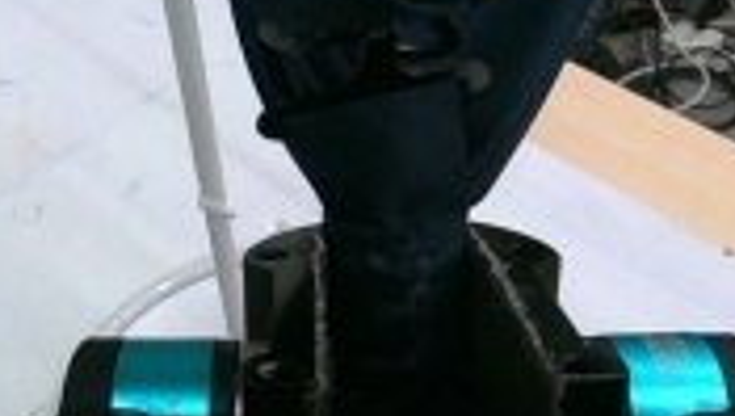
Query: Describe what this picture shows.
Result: A dark mechanical device with a shiny teal-banded cylinder on each side is seen over a whitish surface, with a pale tube to the left and a light wood-coloured board and some cables to the right.
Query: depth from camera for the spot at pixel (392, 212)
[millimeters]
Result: It's 88 mm away.
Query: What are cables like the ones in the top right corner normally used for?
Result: Carrying power or data
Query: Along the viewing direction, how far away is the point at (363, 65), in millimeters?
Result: 84 mm from the camera.
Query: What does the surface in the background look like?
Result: A whitish, pale surface
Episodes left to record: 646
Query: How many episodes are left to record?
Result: 646 episodes
